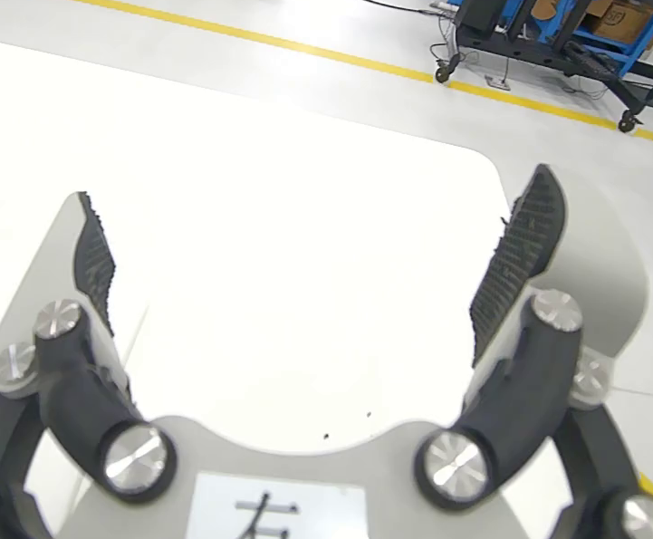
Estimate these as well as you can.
Compare the spot at 588,170 with the spot at 130,187: which one is closer to the camera?
=> spot at 130,187
Which is further into the scene, the spot at 346,162 or the spot at 72,37?
=> spot at 72,37
For this image, determine the depth of the spot at 528,85. In cm, please.
=> 225
How far off is the spot at 414,95 from whoever took this picture (cm)?
=> 197
